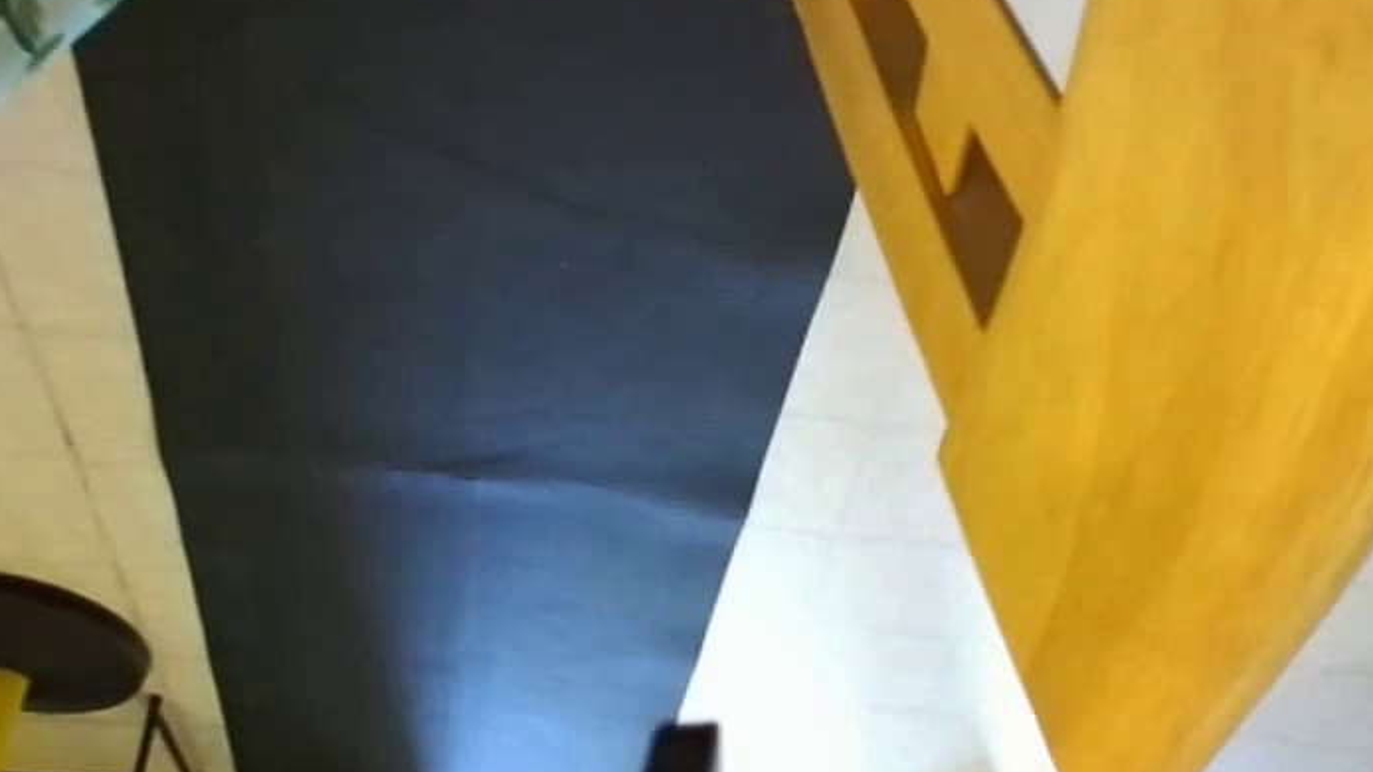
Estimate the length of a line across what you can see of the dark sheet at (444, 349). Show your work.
Real span ≈ 71.6 cm
Opposite edges: (145, 349), (796, 349)
Span in the image = 796 − 145 = 651 px
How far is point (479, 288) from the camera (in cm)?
153.2
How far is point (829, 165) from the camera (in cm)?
140.1
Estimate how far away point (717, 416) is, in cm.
171.2
